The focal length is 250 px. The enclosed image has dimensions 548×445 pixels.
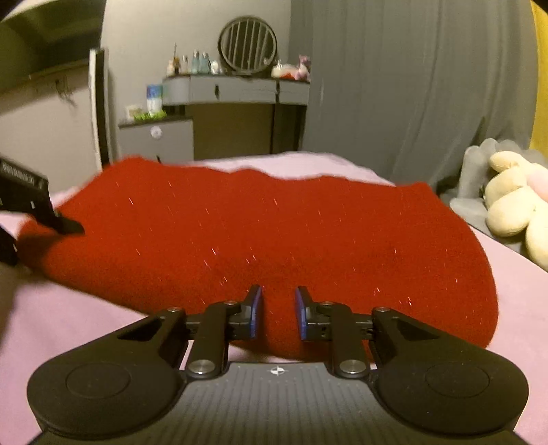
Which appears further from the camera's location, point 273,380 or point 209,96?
point 209,96

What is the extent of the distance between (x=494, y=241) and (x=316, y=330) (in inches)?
16.31

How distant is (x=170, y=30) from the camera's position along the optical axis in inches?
43.83

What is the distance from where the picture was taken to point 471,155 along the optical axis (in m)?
0.658

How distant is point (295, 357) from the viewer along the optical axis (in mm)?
121

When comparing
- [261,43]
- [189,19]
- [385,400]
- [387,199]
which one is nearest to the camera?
[385,400]

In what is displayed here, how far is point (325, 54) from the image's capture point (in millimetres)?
1265

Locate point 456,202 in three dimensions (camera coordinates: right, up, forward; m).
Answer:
(0.576, 0.088, 0.661)

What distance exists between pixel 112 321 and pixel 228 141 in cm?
176.7

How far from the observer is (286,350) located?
0.122 meters

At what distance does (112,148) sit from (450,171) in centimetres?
172.4

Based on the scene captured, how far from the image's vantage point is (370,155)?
120.9 cm

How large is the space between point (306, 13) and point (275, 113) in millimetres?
842

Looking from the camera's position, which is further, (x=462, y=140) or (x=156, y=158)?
(x=156, y=158)

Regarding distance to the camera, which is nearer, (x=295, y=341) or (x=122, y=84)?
(x=295, y=341)

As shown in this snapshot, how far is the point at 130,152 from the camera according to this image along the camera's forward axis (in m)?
1.078

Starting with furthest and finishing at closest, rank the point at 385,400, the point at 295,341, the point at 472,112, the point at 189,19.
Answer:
the point at 189,19 → the point at 472,112 → the point at 295,341 → the point at 385,400

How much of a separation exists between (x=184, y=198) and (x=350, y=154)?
1236mm

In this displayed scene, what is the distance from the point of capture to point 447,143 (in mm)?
841

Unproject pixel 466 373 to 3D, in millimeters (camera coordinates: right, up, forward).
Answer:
(47, -36, 42)

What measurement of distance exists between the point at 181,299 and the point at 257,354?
6.3cm

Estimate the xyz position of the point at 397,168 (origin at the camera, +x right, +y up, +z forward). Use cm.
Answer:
(57.7, 29.0, 108.4)

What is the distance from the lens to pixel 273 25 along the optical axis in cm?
141.6
